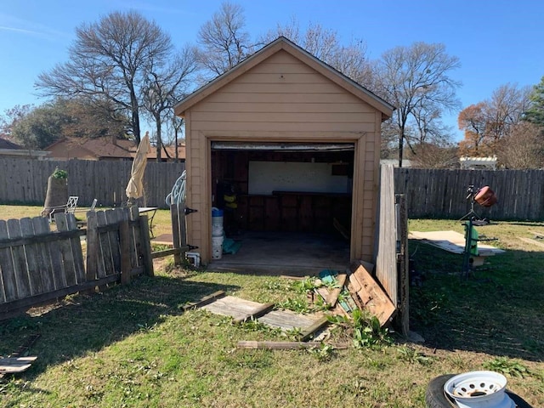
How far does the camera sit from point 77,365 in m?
2.95

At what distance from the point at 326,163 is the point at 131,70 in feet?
64.5

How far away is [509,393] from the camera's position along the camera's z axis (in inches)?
95.8

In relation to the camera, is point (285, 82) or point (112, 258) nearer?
point (112, 258)

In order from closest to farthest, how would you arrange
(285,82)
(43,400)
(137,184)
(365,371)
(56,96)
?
(43,400) → (365,371) → (285,82) → (137,184) → (56,96)

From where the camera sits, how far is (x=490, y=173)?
12172mm

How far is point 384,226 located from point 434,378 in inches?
89.8

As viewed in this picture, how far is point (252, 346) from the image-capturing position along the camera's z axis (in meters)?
3.30

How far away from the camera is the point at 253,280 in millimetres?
5414

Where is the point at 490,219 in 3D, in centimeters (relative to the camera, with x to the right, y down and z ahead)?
(748, 54, 1209)

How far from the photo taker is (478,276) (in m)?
5.73

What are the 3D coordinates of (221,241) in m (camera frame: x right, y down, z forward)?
(-0.92, 0.69, 6.47)

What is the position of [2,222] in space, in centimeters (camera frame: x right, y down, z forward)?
(-285, 19, 376)

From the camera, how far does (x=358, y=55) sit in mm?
20812

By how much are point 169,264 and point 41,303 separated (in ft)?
7.19

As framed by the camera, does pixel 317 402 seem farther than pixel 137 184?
No

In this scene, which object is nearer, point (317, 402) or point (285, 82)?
point (317, 402)

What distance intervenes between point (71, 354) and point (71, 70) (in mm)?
24317

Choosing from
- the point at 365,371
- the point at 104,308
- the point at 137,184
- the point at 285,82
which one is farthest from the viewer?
the point at 137,184

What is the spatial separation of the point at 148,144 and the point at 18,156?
22.6 metres

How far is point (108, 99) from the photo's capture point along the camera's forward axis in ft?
77.7

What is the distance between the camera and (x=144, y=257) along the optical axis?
531 cm

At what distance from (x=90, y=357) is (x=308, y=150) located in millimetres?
4596
